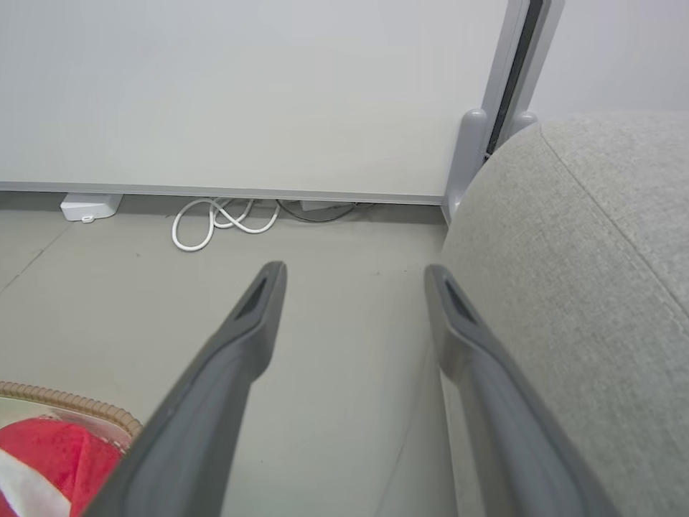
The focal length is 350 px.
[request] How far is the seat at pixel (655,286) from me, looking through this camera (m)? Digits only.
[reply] 0.136
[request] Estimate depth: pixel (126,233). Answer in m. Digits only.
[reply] 0.671
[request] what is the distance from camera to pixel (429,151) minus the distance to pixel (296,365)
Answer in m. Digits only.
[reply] 0.106
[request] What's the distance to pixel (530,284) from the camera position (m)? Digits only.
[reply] 0.194
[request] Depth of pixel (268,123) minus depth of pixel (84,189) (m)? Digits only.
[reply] -0.097
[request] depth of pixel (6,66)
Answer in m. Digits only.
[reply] 0.512
